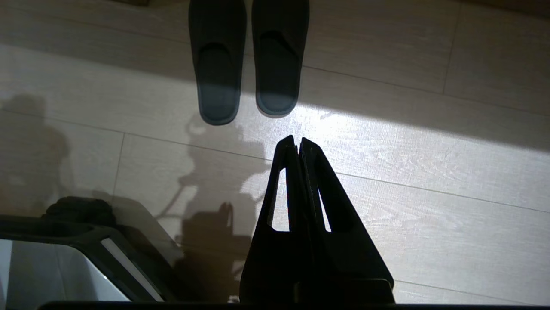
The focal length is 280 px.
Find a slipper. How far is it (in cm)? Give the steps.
Position in the image: (216, 15)
Endpoints: (193, 62), (242, 62)
Apparent size = 242 - 193 = 49 px
Actual size ~ 9.4 cm
Distance from the camera = focal length * actual size / apparent size = 280 * 9.4 / 49 = 53.7 cm
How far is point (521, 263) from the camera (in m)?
0.58
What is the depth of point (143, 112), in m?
0.54
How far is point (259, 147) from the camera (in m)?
0.55
